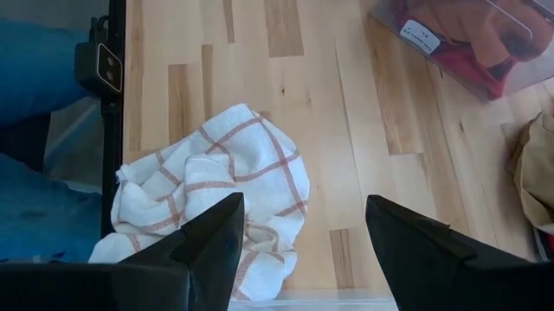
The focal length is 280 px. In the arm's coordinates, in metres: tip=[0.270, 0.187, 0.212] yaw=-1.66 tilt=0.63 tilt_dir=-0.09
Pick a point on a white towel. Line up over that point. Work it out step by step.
White towel: at (237, 156)
Spot straight below the gripper: (289, 225)
Offset right in the image ≈ -0.057 m
Offset up in the image ≈ 0.072 m
Image right, in the arm's axes = (cos(yaw), sin(yaw)) = (cos(-1.66), sin(-1.66)) = (-0.089, -0.996)
Image up, in the arm's axes = (-sin(yaw), cos(yaw)) = (0.996, -0.089)
Move = offset right * image right + offset up * image up = -0.057 * (-0.089, -0.996) + 0.072 * (0.996, -0.089) = (0.077, 0.050) m
New position = tip + move = (0.270, 0.187) + (0.077, 0.050) = (0.347, 0.237) m
Length of the move = sqrt(0.077^2 + 0.050^2) = 0.092 m
Already lined up (within 0.02 m)? 0.092 >= 0.02, so no
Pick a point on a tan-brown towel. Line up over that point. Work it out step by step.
Tan-brown towel: at (533, 156)
Spot straight below the gripper: (289, 225)
Offset right in the image ≈ 0.291 m
Offset up in the image ≈ 0.079 m
Image right, in the arm's axes = (cos(yaw), sin(yaw)) = (cos(-1.66), sin(-1.66)) = (-0.089, -0.996)
Image up, in the arm's axes = (-sin(yaw), cos(yaw)) = (0.996, -0.089)
Move = offset right * image right + offset up * image up = 0.291 * (-0.089, -0.996) + 0.079 * (0.996, -0.089) = (0.053, -0.297) m
New position = tip + move = (0.270, 0.187) + (0.053, -0.297) = (0.323, -0.110) m
Length of the move = sqrt(0.053^2 + (-0.297)^2) = 0.302 m
Already lined up (within 0.02 m)? 0.302 >= 0.02, so no
